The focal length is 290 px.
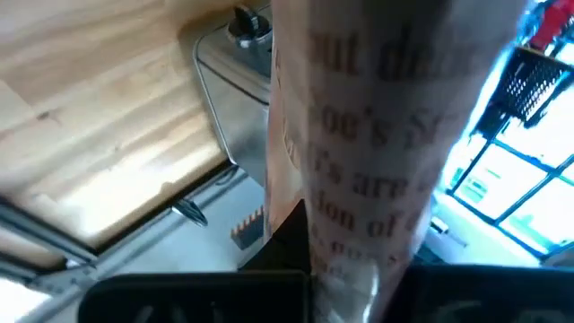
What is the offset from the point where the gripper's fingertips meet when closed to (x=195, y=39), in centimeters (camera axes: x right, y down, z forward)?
(-12.5, -16.3, 23.2)

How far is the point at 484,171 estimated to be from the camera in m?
2.851

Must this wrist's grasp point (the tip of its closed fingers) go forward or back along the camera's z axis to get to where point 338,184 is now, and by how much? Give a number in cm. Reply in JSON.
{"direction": "back", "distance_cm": 5.9}

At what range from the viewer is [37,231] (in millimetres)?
357

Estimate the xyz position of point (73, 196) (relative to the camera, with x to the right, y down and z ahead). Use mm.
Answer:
(-290, 44, 383)

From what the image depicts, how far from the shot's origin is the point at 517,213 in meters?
2.904

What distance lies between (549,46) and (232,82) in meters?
2.695

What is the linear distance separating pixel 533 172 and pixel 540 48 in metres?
1.116

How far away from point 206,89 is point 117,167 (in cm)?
16.7

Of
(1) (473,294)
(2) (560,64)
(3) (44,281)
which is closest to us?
(1) (473,294)

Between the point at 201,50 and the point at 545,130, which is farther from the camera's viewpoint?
the point at 545,130

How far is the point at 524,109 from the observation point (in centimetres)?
213.5

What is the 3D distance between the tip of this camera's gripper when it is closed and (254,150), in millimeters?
294

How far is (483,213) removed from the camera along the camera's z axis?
118.97 inches

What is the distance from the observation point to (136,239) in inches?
19.64

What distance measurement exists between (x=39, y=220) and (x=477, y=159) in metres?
3.153

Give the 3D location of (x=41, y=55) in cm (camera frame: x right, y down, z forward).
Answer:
(-23.8, -10.2, 27.4)

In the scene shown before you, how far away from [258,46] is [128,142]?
8.80 inches

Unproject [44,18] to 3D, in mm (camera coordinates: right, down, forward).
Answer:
(-223, -130, 260)

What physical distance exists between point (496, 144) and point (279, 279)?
3.299 m

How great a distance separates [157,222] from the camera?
508mm

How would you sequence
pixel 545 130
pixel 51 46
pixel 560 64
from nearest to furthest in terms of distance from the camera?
pixel 51 46 < pixel 560 64 < pixel 545 130

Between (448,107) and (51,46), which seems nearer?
(448,107)

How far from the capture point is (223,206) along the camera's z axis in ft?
1.998

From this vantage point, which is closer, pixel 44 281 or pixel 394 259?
pixel 394 259

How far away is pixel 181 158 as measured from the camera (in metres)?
0.474

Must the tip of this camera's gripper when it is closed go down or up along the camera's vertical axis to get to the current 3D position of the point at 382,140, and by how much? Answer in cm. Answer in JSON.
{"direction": "up", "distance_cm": 2.2}
